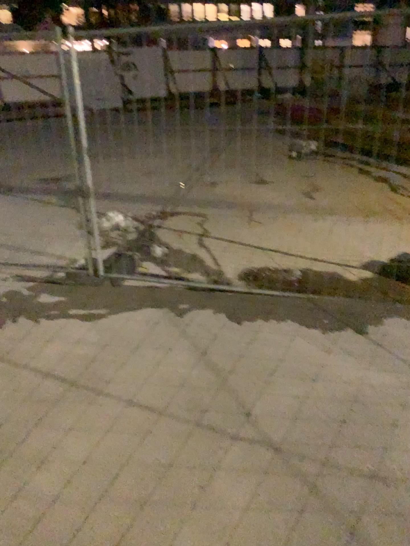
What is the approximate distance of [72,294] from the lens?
3.63 meters

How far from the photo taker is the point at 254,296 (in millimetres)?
3326

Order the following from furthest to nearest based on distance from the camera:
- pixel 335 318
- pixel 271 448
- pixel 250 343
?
pixel 335 318
pixel 250 343
pixel 271 448

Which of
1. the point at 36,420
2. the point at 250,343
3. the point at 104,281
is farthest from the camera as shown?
the point at 104,281

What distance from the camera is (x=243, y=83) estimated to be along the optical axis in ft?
9.39

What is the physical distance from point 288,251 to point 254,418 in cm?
256

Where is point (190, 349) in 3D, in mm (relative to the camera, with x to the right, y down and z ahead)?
(-83, 491, 2688)

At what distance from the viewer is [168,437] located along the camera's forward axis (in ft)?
6.62

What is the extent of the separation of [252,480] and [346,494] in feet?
1.15

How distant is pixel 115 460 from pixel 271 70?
2333mm

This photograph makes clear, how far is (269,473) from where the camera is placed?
70.6 inches

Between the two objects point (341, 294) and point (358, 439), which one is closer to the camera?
point (358, 439)

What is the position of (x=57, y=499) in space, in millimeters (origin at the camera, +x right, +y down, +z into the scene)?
(-564, 894, 1748)

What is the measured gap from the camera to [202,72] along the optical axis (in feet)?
9.59

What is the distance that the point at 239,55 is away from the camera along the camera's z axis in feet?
9.12

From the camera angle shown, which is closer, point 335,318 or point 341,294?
point 335,318

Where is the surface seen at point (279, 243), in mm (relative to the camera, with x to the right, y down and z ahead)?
(758, -239, 4547)

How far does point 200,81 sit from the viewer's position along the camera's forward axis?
9.69 ft

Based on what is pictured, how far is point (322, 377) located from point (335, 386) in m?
0.09

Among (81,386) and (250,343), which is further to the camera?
(250,343)

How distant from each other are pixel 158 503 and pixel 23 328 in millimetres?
1855

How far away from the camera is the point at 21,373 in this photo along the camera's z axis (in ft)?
8.52

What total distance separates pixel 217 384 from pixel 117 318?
1079mm
